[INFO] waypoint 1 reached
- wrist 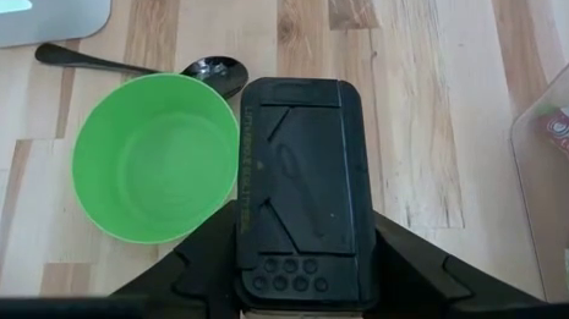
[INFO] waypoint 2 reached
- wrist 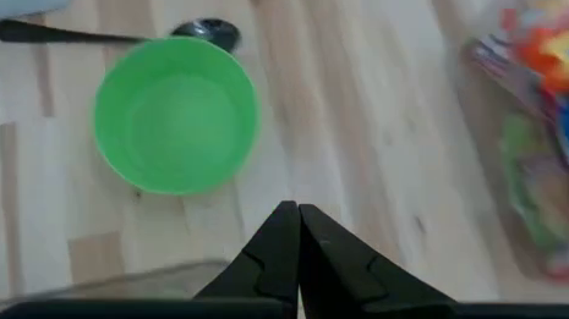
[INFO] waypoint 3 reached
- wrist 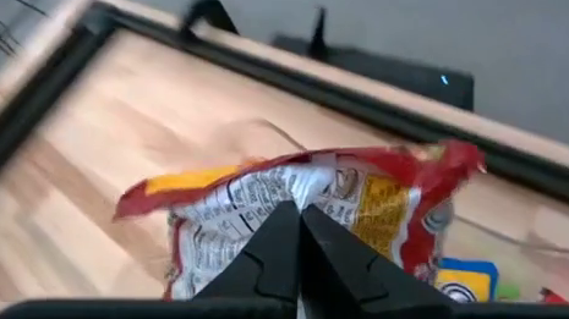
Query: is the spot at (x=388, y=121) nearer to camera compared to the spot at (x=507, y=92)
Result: Yes
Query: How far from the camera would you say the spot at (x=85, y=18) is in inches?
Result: 22.3 inches
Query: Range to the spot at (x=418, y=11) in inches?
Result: 53.8 inches
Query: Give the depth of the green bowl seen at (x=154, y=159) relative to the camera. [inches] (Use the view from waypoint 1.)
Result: 12.1 inches
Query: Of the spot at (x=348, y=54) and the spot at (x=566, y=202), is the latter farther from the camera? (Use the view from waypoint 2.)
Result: No
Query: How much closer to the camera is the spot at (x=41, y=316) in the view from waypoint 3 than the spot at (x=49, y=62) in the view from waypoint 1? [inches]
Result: 11.9 inches
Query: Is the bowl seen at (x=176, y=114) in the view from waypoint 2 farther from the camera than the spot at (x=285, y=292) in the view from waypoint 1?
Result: Yes
